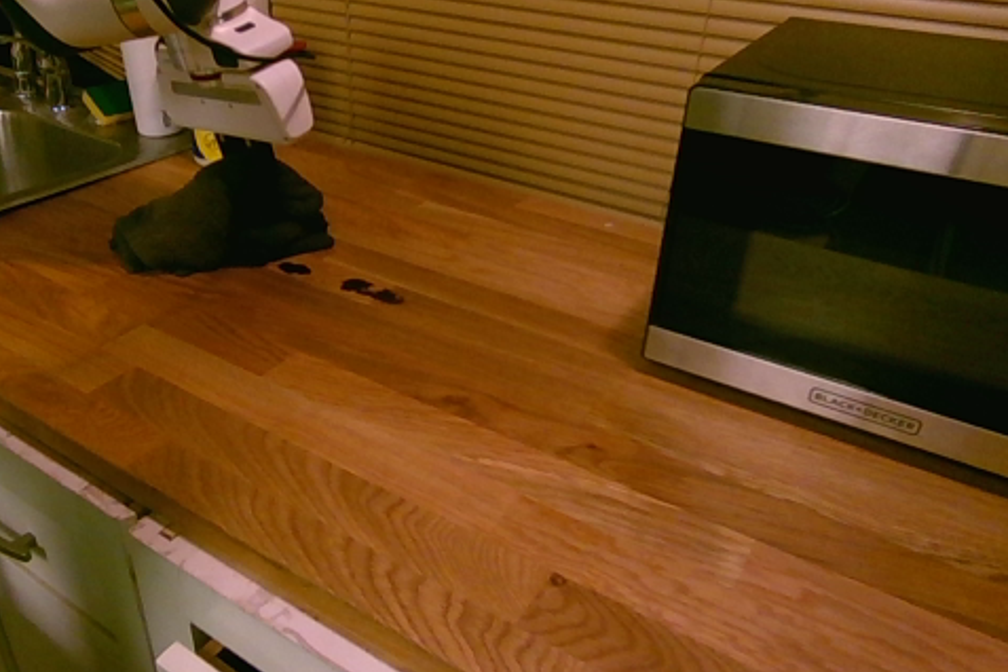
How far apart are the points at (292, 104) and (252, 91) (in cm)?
4.4
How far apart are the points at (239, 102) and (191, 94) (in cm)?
7.9
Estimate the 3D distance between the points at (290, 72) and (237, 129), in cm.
9.5
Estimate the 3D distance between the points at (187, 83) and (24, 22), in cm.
19.4
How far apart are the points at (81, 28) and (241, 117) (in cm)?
17.6
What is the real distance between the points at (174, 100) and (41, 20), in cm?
21.0
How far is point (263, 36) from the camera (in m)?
0.756
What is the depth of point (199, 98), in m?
0.848
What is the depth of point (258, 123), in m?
0.805
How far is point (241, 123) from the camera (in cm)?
82.3
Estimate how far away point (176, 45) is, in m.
0.777
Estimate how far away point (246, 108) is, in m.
0.805
